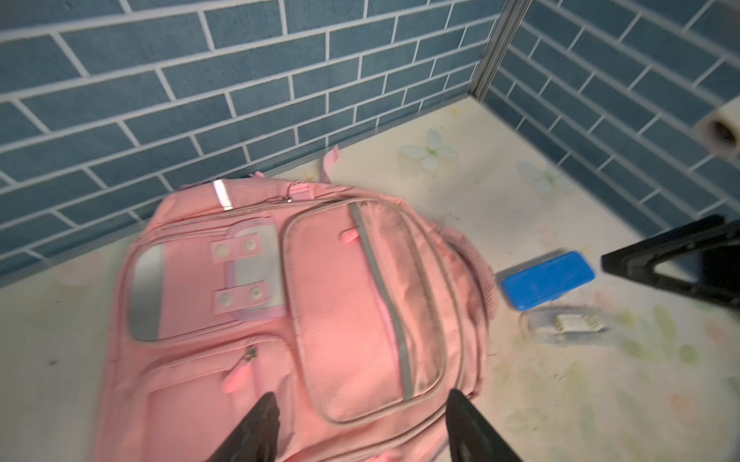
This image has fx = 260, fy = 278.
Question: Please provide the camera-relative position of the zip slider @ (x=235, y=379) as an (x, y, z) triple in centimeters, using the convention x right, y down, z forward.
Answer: (-12.6, 11.9, 26.2)

